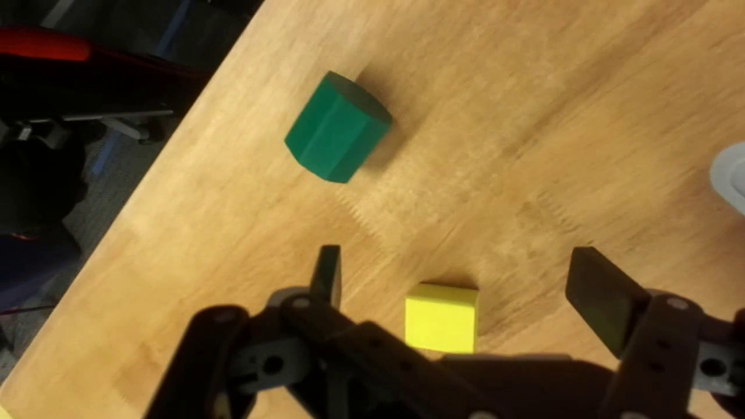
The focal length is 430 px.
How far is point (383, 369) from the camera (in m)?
0.084
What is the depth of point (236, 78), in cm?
23.9
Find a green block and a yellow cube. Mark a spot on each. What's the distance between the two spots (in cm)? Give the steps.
Green block: at (338, 128), depth ≈ 18.3 cm
Yellow cube: at (440, 320), depth ≈ 20.8 cm
Gap in the image plane ≈ 10.1 cm
Depth gap = 20.8 − 18.3 = 2.5 cm
Straight-line distance = √(gap in the image plane² + depth gap²) = √(10.1² + 2.5²) = 10.4 cm
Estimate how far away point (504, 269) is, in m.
0.221
